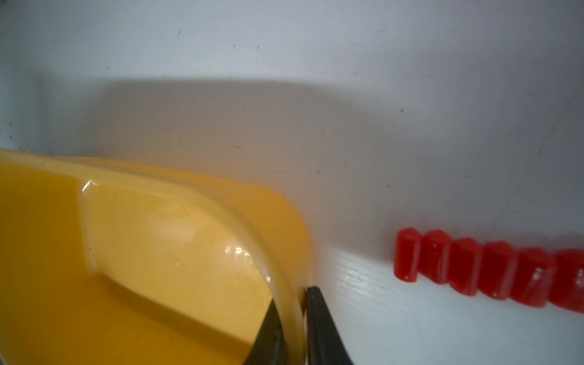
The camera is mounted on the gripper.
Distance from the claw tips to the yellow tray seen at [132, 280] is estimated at 18.2 cm.
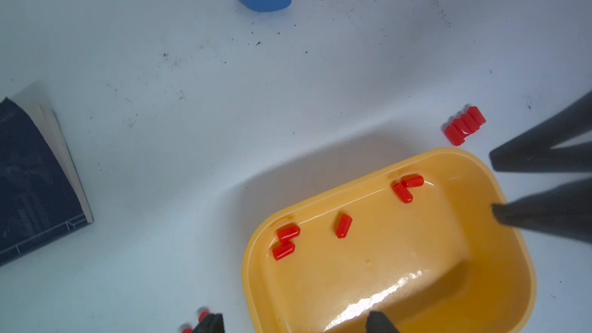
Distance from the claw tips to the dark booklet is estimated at 32.0 cm.
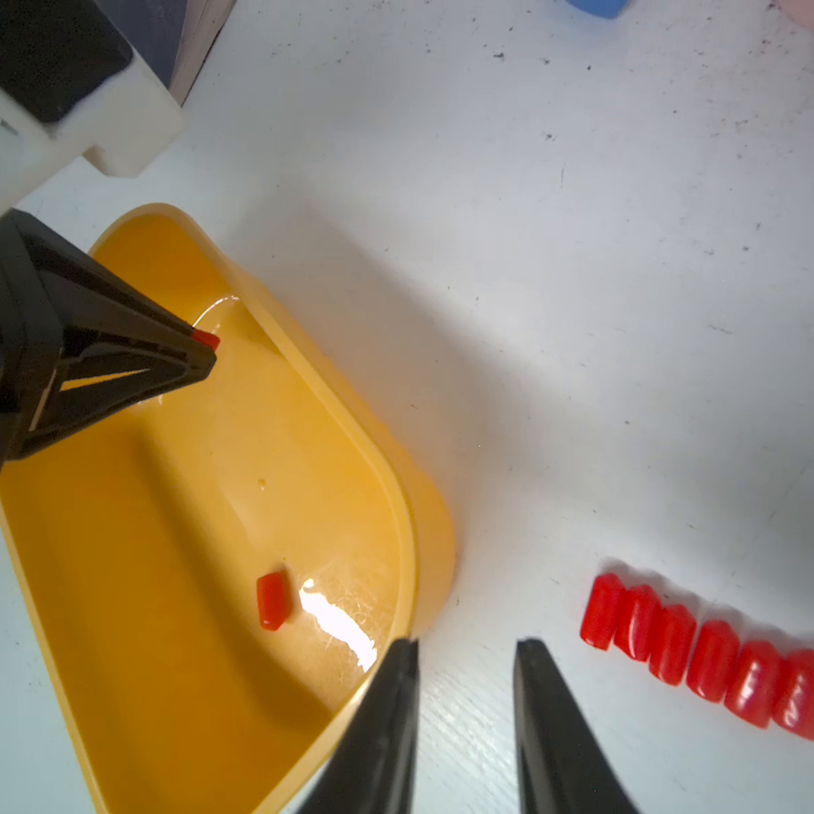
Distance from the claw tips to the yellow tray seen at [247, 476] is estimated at 19.0 cm.
